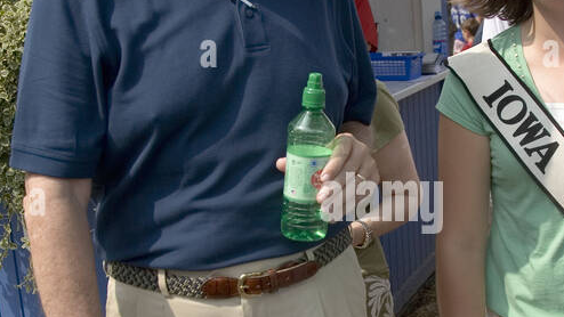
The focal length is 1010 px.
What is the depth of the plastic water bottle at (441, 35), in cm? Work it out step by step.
Opposite edges: (440, 11), (440, 56)
Actual size ≈ 36.7 cm
Apparent size = 56 − 11 = 45 px
Depth = focal length × actual size ÷ apparent size = 1010 × 36.7 ÷ 45 = 823.7 cm
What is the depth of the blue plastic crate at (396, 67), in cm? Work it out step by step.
Opposite edges: (372, 67), (422, 67)
Actual size ≈ 34.7 cm
Apparent size = 422 − 372 = 50 px
Depth = focal length × actual size ÷ apparent size = 1010 × 34.7 ÷ 50 = 700.9 cm
